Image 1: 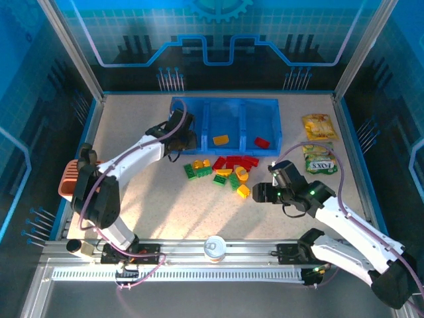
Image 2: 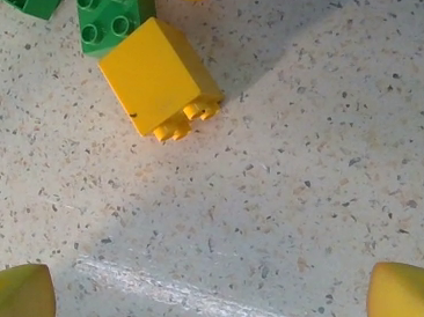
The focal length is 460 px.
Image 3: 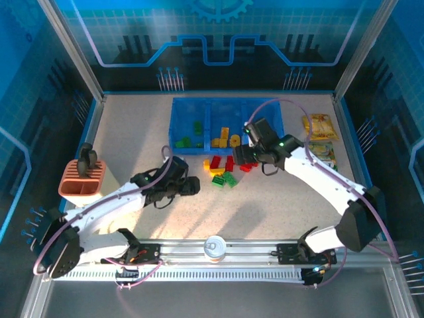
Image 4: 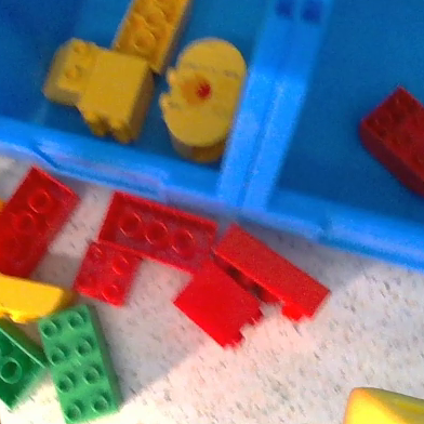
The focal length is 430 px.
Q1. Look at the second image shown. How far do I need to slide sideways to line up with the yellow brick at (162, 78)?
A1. Centering the tool tip on the yellow brick at (162, 78) calls for a sideways translation of 18 mm left.

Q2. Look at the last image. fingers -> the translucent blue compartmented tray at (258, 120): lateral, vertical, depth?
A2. Expressed in the hand's own frame, the displacement to the translucent blue compartmented tray at (258, 120) is 36 mm right, 45 mm up and 110 mm forward.

